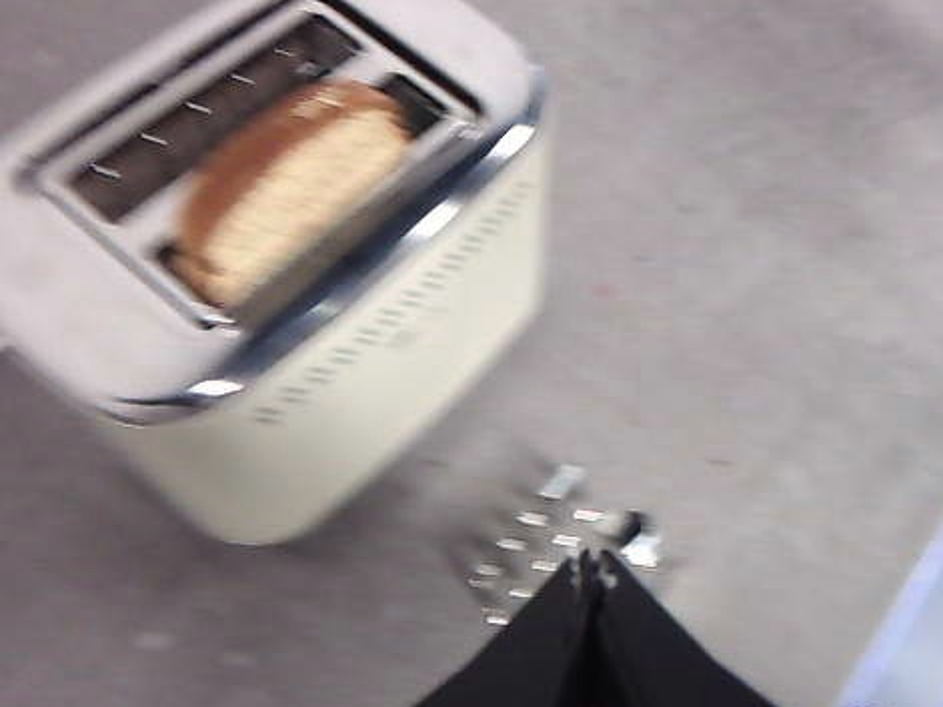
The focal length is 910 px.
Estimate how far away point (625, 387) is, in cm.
56.4
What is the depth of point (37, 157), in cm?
38.3
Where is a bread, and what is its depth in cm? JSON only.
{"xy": [317, 155], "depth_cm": 34.1}
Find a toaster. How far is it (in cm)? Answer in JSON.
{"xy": [263, 405], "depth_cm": 36.8}
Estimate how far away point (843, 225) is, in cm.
63.6
